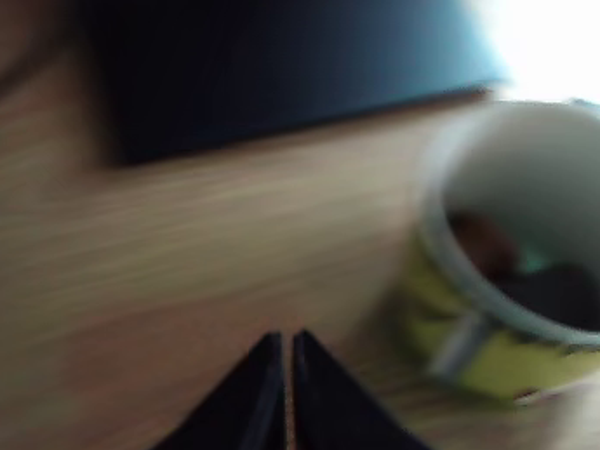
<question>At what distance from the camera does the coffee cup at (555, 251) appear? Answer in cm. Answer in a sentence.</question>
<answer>The coffee cup at (555, 251) lies at roughly 32.4 centimeters from the camera.</answer>
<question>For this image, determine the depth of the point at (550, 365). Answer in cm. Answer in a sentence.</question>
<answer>The point at (550, 365) has a depth from the camera of 26.6 centimeters.</answer>
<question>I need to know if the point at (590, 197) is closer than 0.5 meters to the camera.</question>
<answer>yes</answer>
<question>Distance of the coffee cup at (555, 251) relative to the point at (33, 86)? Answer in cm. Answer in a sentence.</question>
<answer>A straight line from the point at (33, 86) to the coffee cup at (555, 251) would be 25.1 centimeters long.</answer>
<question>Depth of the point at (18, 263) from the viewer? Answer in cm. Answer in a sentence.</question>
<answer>Along the camera's viewing axis, the point at (18, 263) is 31.8 centimeters out.</answer>
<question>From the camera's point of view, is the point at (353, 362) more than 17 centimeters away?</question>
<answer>yes</answer>
